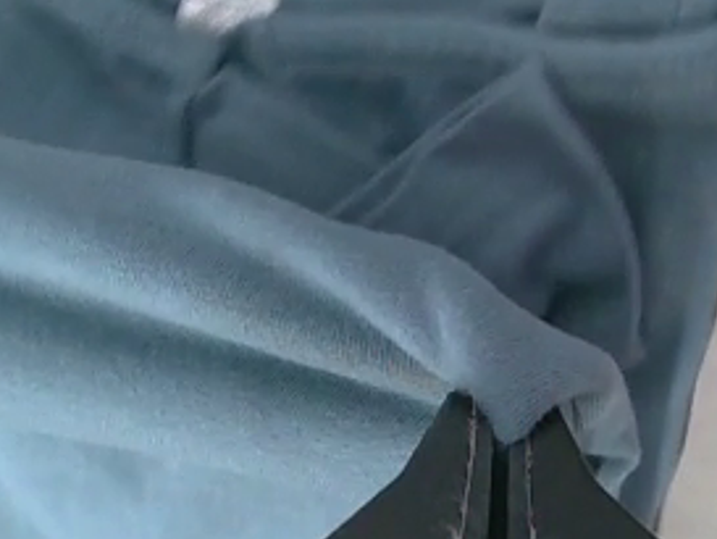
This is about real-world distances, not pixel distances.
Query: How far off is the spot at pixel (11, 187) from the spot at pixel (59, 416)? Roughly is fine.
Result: About 4 centimeters.
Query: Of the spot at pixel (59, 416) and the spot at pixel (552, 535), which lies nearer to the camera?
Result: The spot at pixel (552, 535) is in front.
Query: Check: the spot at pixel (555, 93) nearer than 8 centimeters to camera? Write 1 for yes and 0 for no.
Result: 0
